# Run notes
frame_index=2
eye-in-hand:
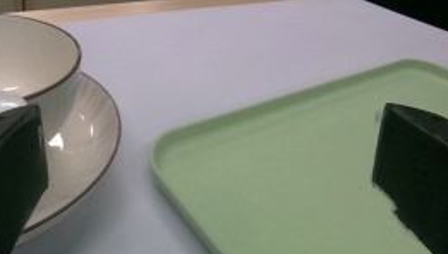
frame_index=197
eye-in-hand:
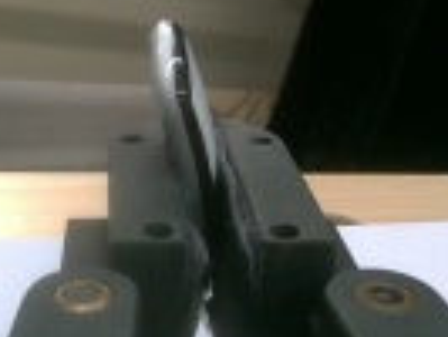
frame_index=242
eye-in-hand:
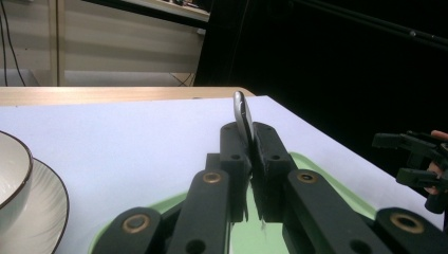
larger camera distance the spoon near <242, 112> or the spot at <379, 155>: the spot at <379, 155>
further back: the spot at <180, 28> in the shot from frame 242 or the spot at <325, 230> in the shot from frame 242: the spot at <180, 28> in the shot from frame 242
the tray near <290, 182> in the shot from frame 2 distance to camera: 10.1 inches
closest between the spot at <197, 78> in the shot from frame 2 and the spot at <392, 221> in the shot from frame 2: the spot at <392, 221> in the shot from frame 2
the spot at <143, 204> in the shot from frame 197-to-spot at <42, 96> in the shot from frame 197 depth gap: 70.3 inches
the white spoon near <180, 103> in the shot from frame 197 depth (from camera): 3.8 inches
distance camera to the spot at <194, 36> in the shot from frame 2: 16.9 inches
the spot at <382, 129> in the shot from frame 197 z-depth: 66.1 inches
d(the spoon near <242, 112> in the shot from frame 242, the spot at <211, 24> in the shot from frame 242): 55.3 inches
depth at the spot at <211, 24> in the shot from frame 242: 53.6 inches
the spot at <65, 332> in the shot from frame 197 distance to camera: 2.6 inches
